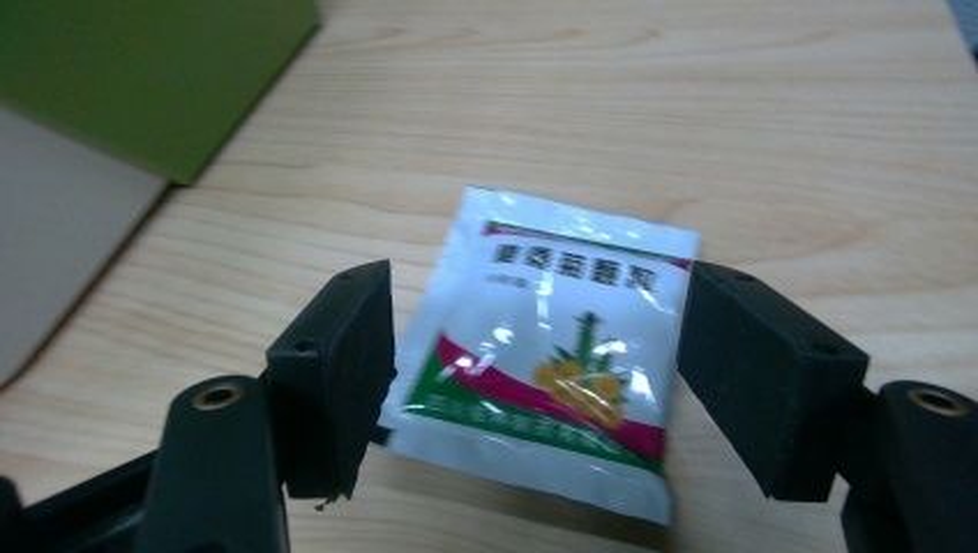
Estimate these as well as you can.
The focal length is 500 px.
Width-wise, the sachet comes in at 68 millimeters.
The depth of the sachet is 121 millimeters.
